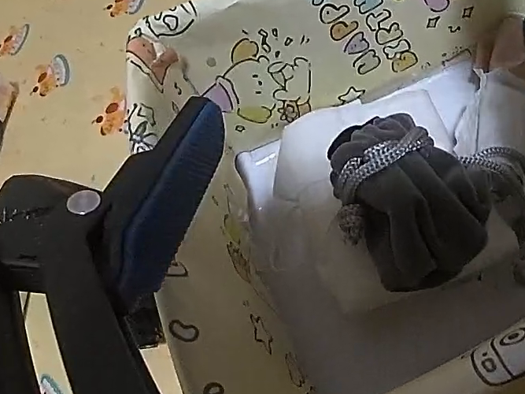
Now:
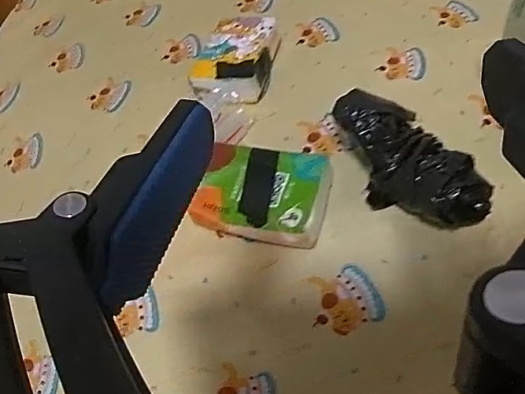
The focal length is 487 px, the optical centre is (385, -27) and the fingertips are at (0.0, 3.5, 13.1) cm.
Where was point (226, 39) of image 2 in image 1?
out of view
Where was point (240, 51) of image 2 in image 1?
out of view
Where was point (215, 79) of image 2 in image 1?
out of view
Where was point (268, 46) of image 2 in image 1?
out of view
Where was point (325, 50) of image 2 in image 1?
[53, 100]
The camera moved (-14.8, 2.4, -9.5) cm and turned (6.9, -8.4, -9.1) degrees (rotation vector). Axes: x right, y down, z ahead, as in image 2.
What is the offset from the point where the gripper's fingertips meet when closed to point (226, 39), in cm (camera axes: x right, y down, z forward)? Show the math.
Same point in image 1: out of view, so can't triangulate
Estimated depth ≈ 35.2 cm
Right of the camera ≈ -12.0 cm
Down from the camera ≈ 4.9 cm
Offset = (right, down, depth) − fingertips = (-12.0, 4.9, 35.2) − (0.0, 3.5, 13.1) = (-12.0, 1.4, 22.1) cm
If I closed now, would that point be between the fingertips? no
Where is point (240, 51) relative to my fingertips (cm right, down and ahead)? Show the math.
Same point in image 1: out of view, so can't triangulate
Estimated depth ≈ 34.3 cm
Right of the camera ≈ -10.6 cm
Down from the camera ≈ 5.7 cm
Offset = (right, down, depth) − fingertips = (-10.6, 5.7, 34.3) − (0.0, 3.5, 13.1) = (-10.6, 2.2, 21.2) cm
If I closed now, would that point be between the fingertips? no
